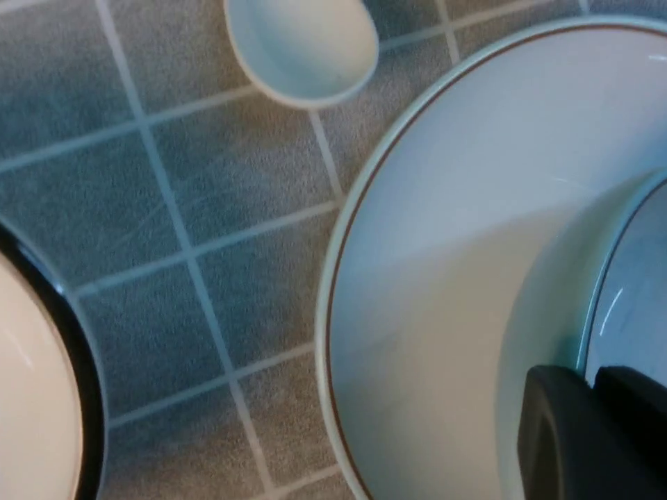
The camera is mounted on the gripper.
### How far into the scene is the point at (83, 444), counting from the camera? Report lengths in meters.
0.127 m

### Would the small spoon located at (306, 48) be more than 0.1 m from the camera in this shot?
yes

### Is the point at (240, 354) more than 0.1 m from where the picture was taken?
yes

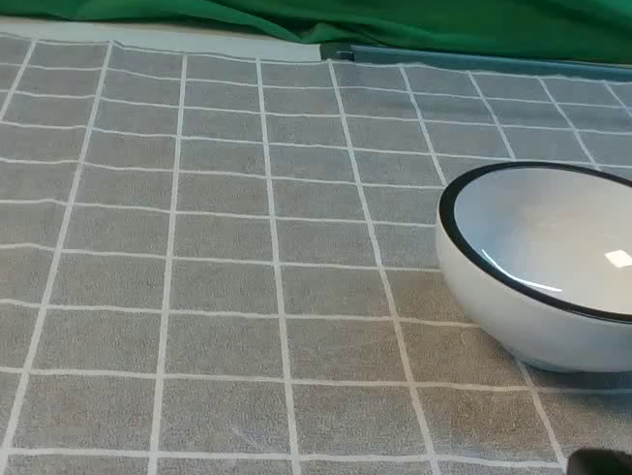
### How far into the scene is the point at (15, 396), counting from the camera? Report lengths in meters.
0.304 m

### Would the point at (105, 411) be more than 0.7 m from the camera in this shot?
no

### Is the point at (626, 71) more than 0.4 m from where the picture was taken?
yes

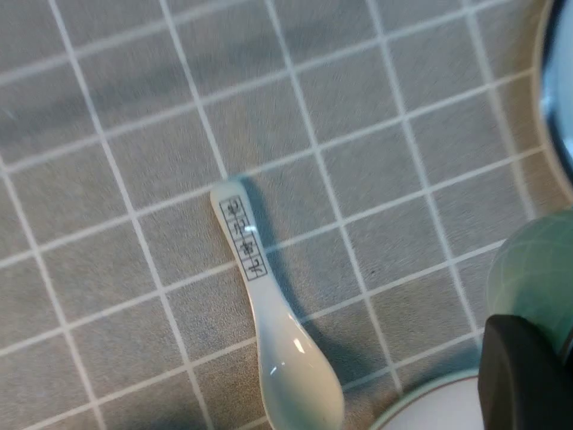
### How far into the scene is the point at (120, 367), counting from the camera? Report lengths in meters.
0.271 m

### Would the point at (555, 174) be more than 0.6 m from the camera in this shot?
no

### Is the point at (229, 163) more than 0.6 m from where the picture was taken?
no

